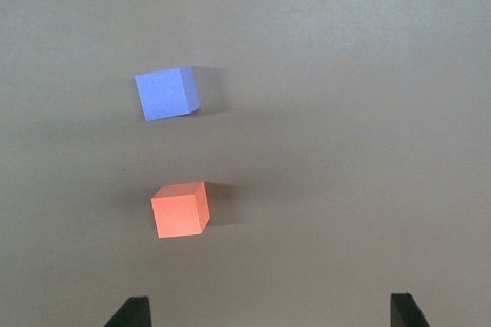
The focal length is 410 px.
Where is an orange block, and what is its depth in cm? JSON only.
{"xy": [180, 204], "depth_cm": 57.1}
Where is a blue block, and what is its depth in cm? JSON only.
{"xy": [167, 93], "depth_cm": 52.1}
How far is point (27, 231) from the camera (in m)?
0.643
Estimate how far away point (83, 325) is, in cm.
68.6
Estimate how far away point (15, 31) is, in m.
0.566
